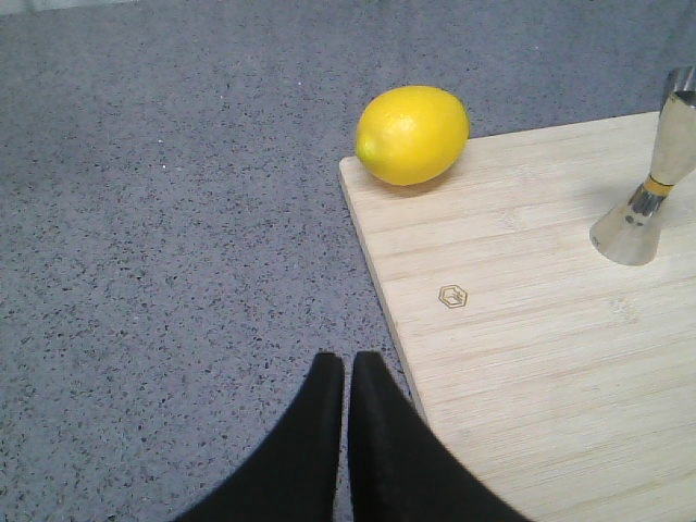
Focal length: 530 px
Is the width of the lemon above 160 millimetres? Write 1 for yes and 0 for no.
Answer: 0
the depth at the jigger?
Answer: 333 millimetres
